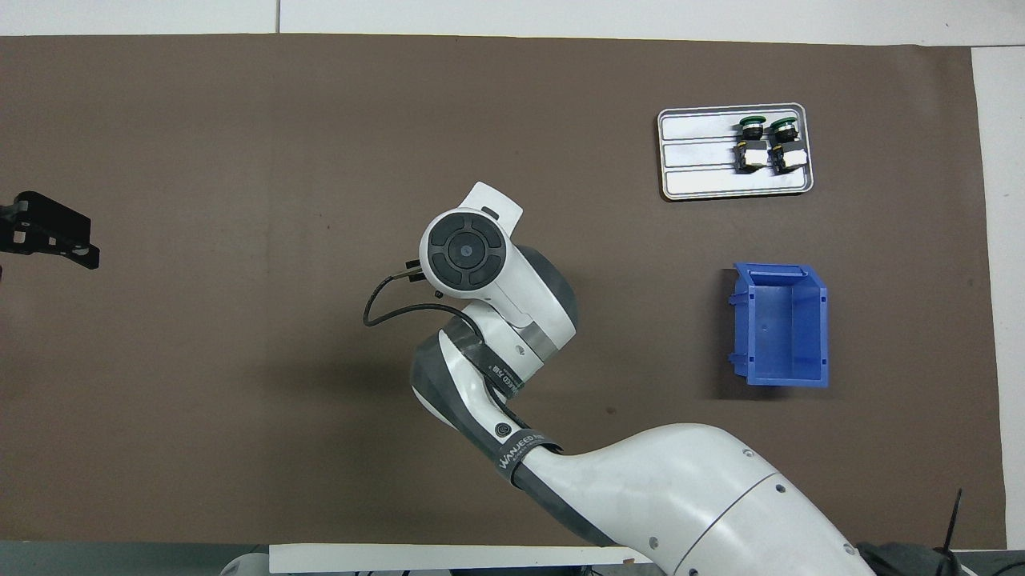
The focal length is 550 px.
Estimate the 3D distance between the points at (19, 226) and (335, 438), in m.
0.51
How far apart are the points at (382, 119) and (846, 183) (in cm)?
74.7
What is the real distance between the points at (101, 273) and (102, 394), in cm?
18.6
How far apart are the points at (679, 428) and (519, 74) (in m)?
0.66
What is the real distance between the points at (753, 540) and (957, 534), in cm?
72.7
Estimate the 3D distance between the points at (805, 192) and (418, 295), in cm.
62.8
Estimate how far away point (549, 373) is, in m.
0.84
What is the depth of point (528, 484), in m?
0.44
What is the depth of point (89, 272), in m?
0.85
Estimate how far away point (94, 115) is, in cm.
87.8
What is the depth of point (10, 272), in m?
0.85
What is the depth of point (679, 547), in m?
0.37
